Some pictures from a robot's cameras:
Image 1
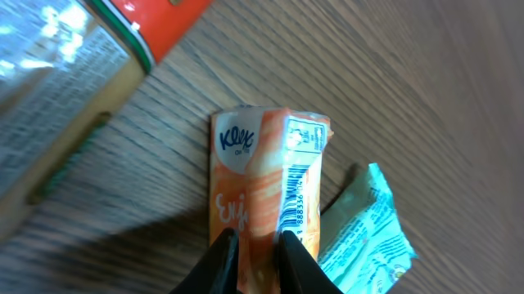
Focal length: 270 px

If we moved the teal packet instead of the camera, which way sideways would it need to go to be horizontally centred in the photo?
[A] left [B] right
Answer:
A
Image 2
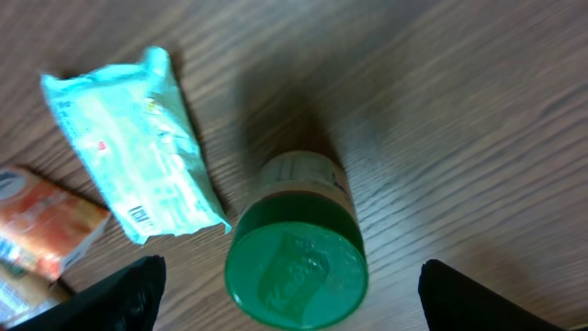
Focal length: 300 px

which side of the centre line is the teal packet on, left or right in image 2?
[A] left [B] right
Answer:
A
